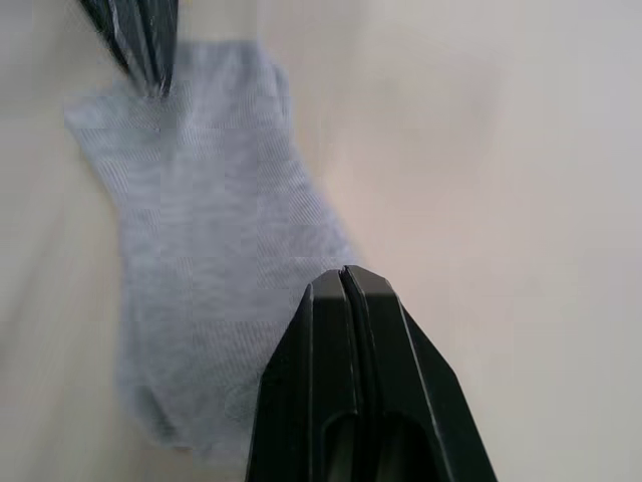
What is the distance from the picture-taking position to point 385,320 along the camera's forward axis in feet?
0.23

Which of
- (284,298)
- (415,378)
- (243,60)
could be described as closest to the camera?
(415,378)

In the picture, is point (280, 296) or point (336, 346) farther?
point (280, 296)

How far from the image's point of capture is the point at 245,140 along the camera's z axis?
5.17 inches

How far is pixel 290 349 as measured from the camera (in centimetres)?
6.6

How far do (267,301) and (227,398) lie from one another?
25mm

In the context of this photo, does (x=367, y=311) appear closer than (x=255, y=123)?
Yes

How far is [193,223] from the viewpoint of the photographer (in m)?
0.11

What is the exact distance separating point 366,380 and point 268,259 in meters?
0.05

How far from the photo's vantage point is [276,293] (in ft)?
0.33

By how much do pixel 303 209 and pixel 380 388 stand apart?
68 mm

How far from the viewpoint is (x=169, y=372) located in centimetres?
9.4

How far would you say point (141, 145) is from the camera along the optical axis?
134 millimetres

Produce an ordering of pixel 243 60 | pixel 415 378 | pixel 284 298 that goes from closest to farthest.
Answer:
1. pixel 415 378
2. pixel 284 298
3. pixel 243 60

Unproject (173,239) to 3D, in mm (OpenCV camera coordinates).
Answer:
(-42, 0, 112)

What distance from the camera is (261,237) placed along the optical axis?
111 millimetres

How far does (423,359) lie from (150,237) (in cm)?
8.5

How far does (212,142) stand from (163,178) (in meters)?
0.02

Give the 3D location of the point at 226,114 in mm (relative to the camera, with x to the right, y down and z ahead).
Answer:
(-33, -43, 136)

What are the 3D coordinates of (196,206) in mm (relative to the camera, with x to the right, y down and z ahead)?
(-38, -10, 118)

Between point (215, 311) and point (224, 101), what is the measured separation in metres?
0.08

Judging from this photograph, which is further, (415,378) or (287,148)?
(287,148)

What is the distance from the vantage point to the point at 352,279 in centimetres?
8.2
